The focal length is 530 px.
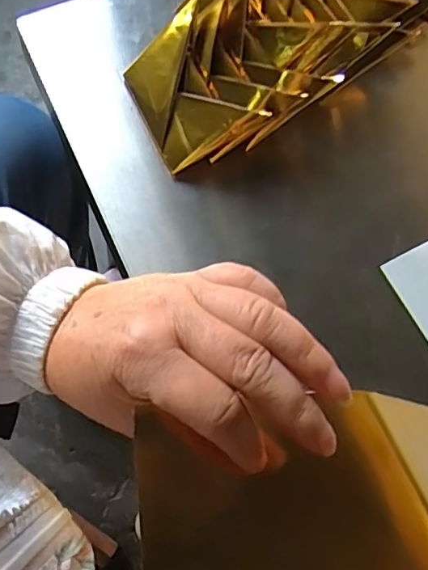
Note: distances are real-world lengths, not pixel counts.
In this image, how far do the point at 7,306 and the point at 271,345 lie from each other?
0.114 m

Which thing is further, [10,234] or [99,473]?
[99,473]

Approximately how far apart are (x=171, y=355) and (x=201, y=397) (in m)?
0.019

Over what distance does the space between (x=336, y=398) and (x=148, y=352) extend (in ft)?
0.241

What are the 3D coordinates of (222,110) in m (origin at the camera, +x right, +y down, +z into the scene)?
(0.004, -0.118, 0.384)

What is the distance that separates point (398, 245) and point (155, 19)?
0.839ft

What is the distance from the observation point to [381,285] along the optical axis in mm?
390

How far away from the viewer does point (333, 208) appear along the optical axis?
0.405m

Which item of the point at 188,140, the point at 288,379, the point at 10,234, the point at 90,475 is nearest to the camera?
the point at 288,379

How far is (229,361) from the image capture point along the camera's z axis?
0.196 m

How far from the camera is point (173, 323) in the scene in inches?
7.90

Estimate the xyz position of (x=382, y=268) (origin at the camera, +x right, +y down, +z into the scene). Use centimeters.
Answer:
(11.5, -0.9, 39.4)

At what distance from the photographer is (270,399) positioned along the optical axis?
7.74 inches

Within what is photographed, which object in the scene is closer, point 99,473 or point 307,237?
point 307,237

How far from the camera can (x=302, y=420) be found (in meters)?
0.200

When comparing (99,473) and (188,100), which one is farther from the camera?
(99,473)

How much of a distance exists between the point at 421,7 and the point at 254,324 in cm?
34.9

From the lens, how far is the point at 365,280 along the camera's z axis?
38.9cm

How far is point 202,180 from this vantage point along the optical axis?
399 millimetres

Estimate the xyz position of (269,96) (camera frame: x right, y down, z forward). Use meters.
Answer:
(0.035, -0.126, 0.385)

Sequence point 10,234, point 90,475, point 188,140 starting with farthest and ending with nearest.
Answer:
point 90,475
point 188,140
point 10,234

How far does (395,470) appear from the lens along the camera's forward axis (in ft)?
0.819

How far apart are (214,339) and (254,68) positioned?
0.270 m
